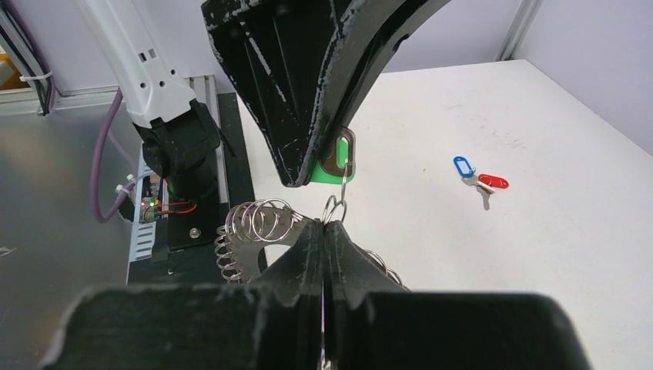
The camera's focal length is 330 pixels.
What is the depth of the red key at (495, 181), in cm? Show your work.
Real size ~ 4.9 cm
Edges: (478, 178), (508, 184)
Size in pixels = sqrt((508 - 478)**2 + (184 - 178)**2) = 31 px
Distance = focal length * real size / size in pixels = 330 * 4.9 / 31 = 52.2 cm
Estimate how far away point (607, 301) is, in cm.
40.6
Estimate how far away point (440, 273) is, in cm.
42.1
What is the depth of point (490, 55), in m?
0.844
